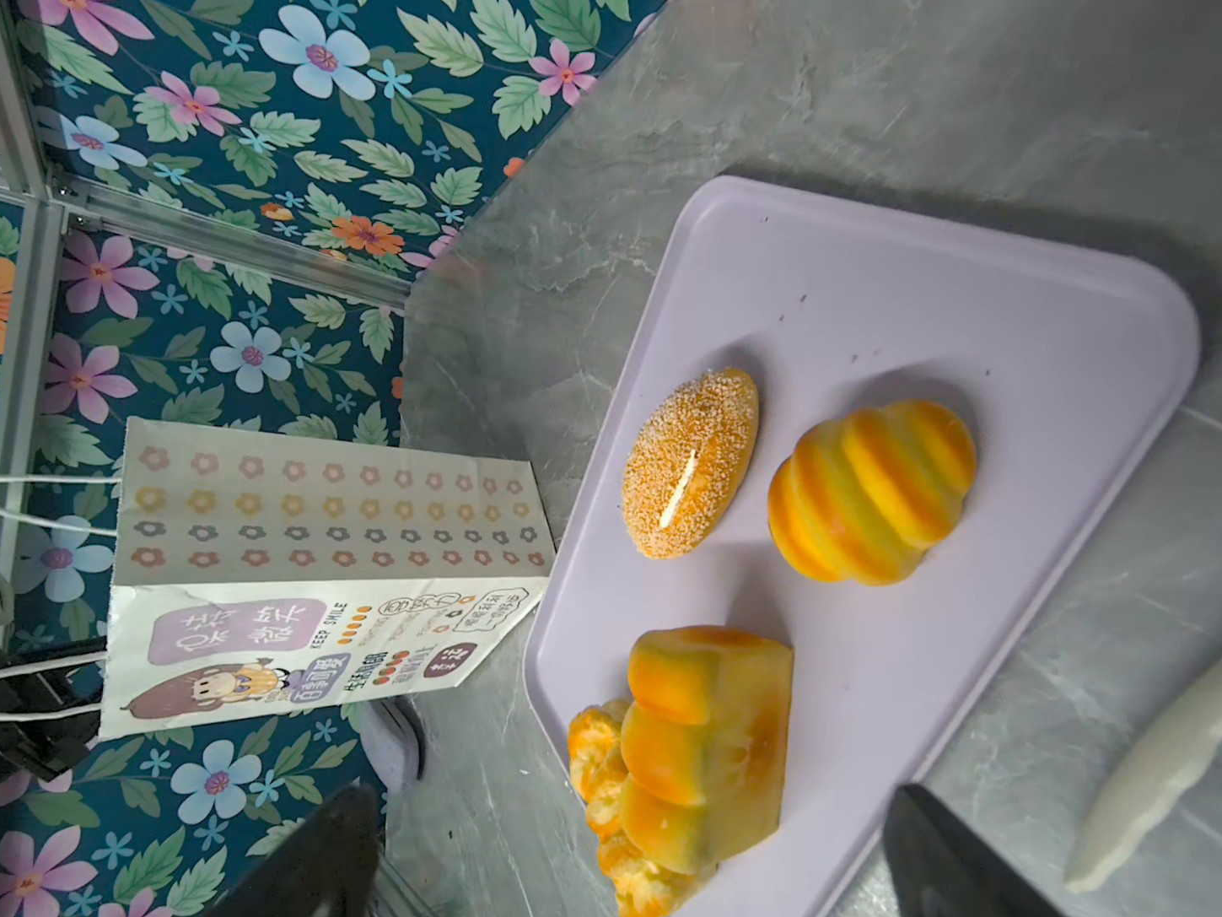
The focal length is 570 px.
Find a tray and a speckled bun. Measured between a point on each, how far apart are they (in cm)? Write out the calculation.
Tray: at (861, 304), depth ≈ 27.0 cm
Speckled bun: at (698, 437), depth ≈ 28.8 cm
Gap across the image ≈ 9.4 cm
Depth gap = 28.8 - 27.0 = 1.8 cm
Straight-line distance = √(gap across the image² + depth gap²) = √(9.4² + 1.8²) = 9.6 cm
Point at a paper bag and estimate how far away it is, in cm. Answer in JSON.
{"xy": [327, 571], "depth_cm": 34.8}
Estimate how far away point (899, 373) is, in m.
0.254
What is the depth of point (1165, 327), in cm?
18.5
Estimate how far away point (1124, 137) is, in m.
0.200
